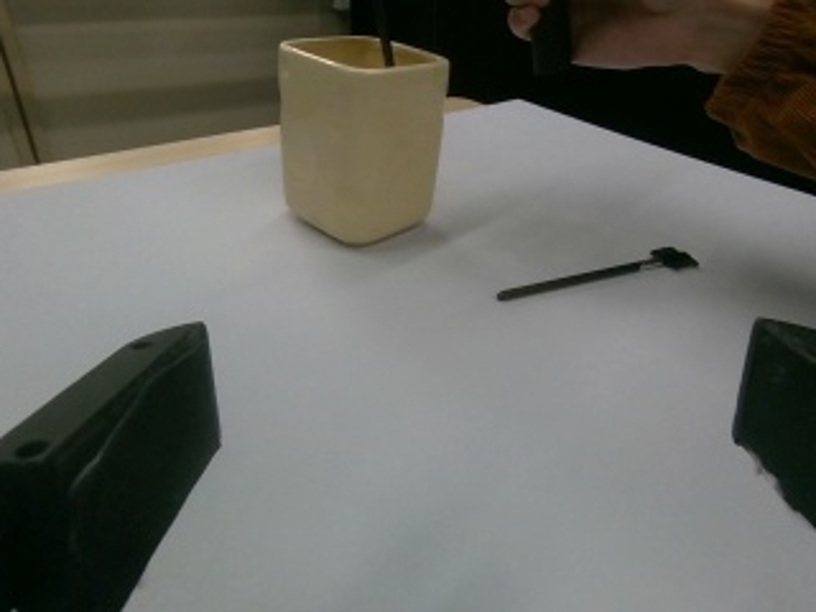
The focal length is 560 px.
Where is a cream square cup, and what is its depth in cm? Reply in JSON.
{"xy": [363, 108], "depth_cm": 30.0}
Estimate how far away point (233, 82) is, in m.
1.551
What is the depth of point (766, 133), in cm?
31.9
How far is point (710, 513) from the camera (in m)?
0.217
